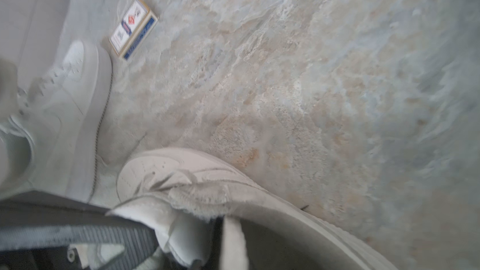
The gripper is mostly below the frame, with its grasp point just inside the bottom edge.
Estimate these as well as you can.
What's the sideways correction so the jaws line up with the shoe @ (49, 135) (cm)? left: 24.6 cm
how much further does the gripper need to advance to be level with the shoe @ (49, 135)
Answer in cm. approximately 19.3 cm
